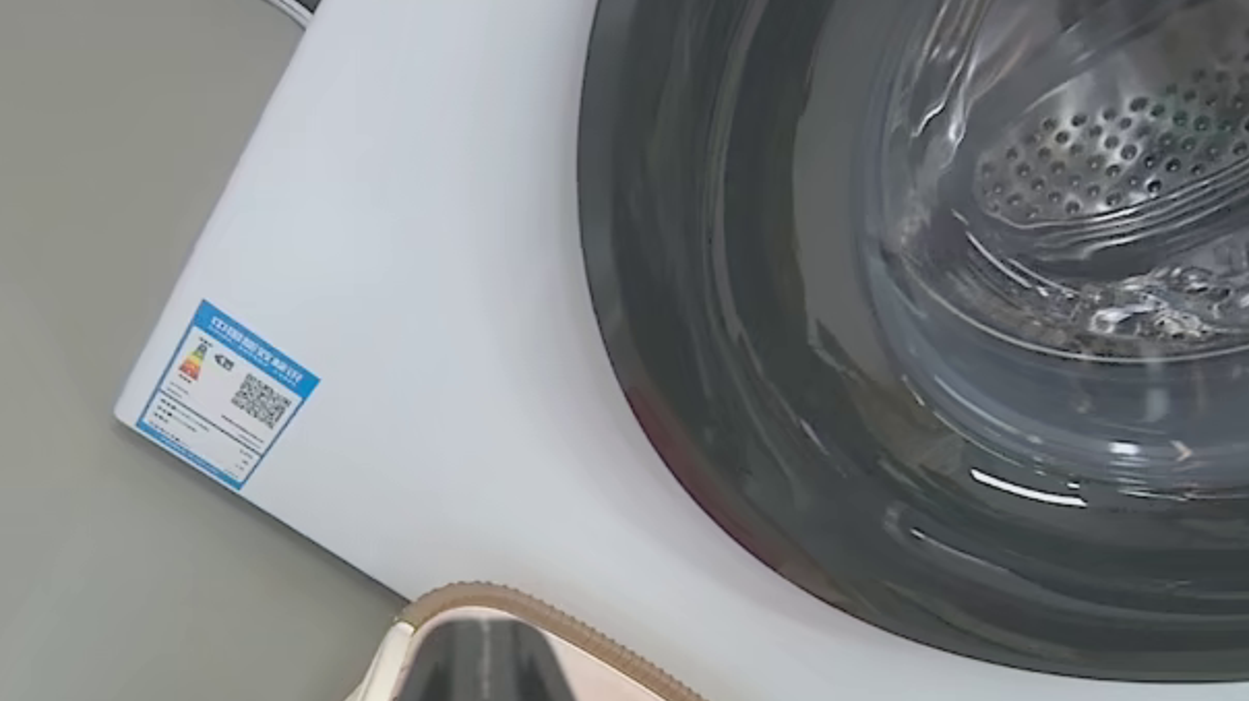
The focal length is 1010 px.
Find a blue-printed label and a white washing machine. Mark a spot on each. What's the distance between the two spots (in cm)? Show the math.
Blue-printed label: pixel (232, 391), depth ≈ 53.0 cm
White washing machine: pixel (1014, 242), depth ≈ 41.4 cm
Offset across the image ≈ 35.7 cm
Depth offset = 53.0 - 41.4 = 11.6 cm
Total distance = √(offset across the image² + depth offset²) = √(35.7² + 11.6²) = 37.5 cm
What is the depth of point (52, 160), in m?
0.661
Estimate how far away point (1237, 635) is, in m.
0.443
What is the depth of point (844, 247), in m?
0.398
